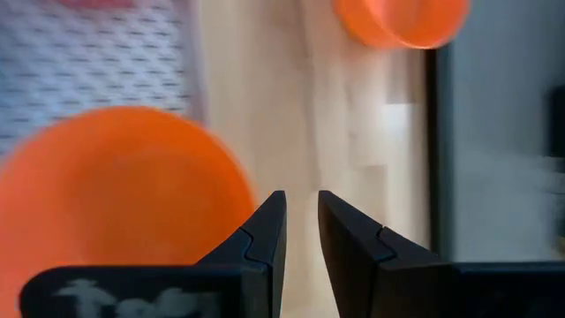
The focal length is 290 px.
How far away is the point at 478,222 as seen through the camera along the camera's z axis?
0.320 meters

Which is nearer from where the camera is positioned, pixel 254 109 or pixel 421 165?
pixel 254 109

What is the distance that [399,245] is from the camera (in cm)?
6.5

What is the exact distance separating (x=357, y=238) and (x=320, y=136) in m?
0.176

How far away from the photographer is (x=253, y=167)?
0.716 feet

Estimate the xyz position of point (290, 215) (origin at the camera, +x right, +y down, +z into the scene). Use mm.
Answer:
(7, 46, 234)

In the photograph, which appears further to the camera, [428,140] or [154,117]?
[428,140]

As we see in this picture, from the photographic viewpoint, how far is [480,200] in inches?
12.59

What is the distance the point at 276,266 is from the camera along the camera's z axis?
71 millimetres

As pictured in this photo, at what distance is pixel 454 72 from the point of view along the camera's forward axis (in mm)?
278

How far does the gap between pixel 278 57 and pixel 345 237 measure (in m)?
0.175

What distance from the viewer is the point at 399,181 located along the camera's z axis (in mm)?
281

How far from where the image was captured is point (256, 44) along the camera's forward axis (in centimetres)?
21.3

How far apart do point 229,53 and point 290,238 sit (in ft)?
0.495

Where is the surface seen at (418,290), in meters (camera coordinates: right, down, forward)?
(0.022, 0.021, 0.045)

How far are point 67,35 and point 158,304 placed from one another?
0.621ft

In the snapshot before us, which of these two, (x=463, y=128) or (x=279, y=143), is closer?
(x=279, y=143)
